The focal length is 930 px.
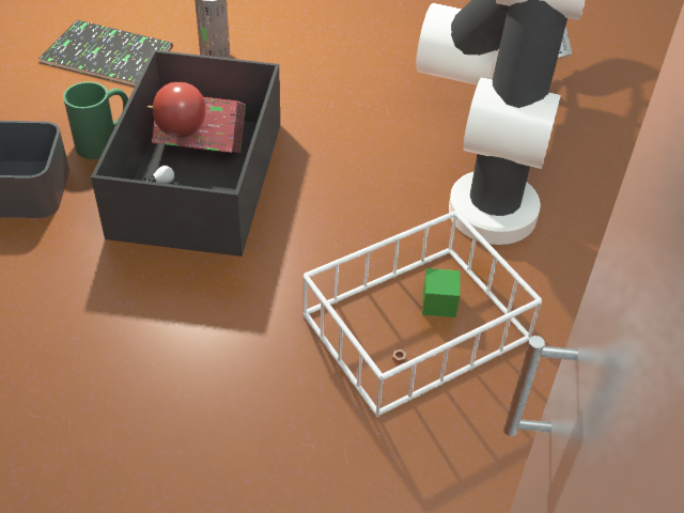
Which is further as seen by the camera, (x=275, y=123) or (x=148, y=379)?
(x=275, y=123)

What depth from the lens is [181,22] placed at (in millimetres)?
1714

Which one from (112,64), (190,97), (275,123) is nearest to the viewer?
(190,97)

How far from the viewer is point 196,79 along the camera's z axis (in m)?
1.473

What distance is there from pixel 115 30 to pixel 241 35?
223mm

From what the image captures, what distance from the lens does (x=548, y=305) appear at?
127.5 cm

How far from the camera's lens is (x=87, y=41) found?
5.404 feet

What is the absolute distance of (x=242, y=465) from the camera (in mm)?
1091

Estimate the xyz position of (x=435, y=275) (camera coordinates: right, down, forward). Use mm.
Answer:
(126, 25, 1245)

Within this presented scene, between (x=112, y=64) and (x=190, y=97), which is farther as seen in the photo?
(x=112, y=64)

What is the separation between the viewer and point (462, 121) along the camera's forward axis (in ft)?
5.069

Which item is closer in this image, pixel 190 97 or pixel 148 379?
pixel 148 379

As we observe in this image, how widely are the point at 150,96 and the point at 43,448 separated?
0.592 metres

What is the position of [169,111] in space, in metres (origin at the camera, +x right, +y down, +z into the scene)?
(-0.245, -0.206, 1.319)

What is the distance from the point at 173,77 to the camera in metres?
1.476

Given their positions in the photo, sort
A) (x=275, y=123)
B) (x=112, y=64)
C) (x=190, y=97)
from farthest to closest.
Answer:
(x=112, y=64) → (x=275, y=123) → (x=190, y=97)

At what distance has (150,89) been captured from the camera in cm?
144.4

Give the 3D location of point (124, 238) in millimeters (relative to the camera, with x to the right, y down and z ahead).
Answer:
(-310, -25, 1326)

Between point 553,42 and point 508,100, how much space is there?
9.3cm

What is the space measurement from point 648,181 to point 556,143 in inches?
40.48

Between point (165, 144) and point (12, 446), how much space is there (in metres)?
0.559

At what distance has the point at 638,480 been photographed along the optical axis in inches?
18.66

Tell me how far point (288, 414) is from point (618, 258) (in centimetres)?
65.5
